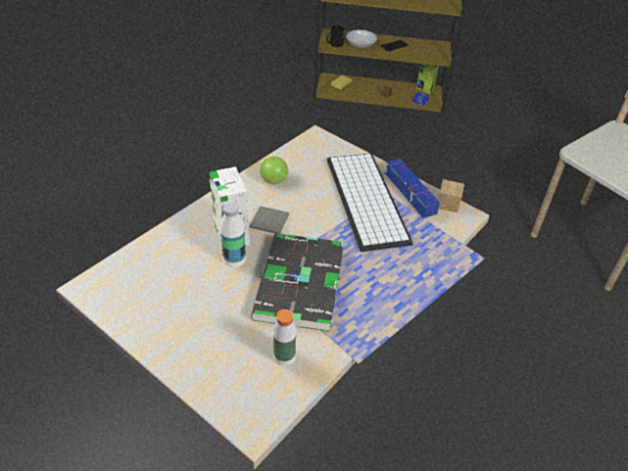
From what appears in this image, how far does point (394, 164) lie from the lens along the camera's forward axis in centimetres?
163.9

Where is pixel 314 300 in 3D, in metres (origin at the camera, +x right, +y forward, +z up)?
(0.000, 1.315, -0.137)

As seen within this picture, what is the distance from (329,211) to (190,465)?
0.95 metres

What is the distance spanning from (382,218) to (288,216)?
23.3 centimetres

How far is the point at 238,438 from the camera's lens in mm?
1118

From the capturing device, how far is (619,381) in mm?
2192

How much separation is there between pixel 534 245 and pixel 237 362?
6.025 feet

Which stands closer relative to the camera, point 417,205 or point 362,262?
point 362,262

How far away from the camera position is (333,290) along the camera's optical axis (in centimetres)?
133.6

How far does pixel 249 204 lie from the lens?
5.135ft

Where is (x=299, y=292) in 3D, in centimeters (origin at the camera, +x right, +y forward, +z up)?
(-3.1, 132.9, -12.1)

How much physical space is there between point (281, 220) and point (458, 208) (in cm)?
44.9

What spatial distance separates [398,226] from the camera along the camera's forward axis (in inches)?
59.01

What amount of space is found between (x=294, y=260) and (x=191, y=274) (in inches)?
9.06

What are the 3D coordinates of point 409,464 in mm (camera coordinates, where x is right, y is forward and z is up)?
(298, 1952, -718)

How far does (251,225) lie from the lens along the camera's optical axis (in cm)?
150.0

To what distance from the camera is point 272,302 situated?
1.31 m

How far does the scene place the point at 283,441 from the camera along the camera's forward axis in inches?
78.60

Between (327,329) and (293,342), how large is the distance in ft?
0.40
